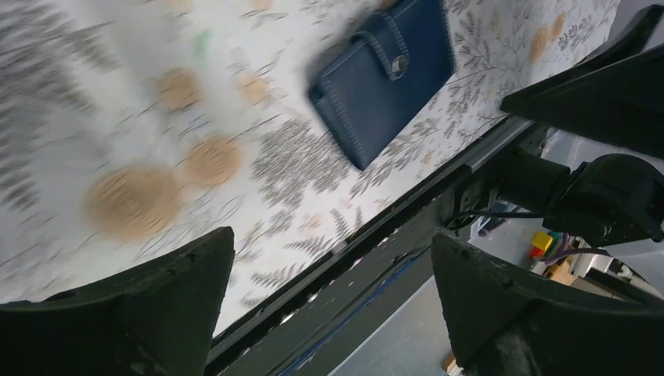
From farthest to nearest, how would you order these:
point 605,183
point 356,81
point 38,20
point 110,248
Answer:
point 605,183 > point 356,81 > point 110,248 > point 38,20

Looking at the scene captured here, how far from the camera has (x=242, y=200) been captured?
0.645 feet

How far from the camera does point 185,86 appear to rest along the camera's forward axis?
0.15m

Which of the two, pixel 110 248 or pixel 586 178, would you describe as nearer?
pixel 110 248

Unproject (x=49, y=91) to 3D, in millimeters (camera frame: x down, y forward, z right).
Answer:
(-37, 123, -105)

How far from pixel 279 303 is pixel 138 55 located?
19.1cm

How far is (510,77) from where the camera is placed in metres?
0.35

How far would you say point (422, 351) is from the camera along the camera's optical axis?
511 millimetres

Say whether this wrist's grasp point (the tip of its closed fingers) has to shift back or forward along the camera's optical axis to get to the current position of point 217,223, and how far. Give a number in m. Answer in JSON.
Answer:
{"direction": "forward", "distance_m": 0.043}

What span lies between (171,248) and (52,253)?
0.164 ft

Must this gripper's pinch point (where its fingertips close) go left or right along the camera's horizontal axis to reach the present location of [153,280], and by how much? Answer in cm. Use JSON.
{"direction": "left", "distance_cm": 4.4}

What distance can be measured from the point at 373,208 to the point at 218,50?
175 mm

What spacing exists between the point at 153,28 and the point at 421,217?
279 millimetres

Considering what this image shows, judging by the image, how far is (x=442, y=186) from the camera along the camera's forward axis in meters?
0.35

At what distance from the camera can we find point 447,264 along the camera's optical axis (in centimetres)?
12.2

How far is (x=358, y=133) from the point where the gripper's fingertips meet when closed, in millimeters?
85

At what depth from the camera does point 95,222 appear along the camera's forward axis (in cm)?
15.0

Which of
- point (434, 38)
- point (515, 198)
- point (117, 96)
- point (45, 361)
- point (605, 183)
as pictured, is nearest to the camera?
point (45, 361)

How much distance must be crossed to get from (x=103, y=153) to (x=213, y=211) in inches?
2.40

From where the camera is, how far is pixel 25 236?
5.34 inches

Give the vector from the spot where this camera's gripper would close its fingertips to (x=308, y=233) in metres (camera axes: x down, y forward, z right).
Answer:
(0.011, 0.094, -0.016)

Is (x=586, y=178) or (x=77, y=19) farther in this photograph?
(x=586, y=178)

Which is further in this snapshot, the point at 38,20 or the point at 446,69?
the point at 446,69

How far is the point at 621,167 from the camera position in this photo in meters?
0.33

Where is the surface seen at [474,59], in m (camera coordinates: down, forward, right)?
(-0.116, 0.293, 0.124)

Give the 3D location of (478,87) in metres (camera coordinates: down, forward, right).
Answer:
(-0.098, 0.315, 0.137)

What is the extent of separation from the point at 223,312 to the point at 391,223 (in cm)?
16.6
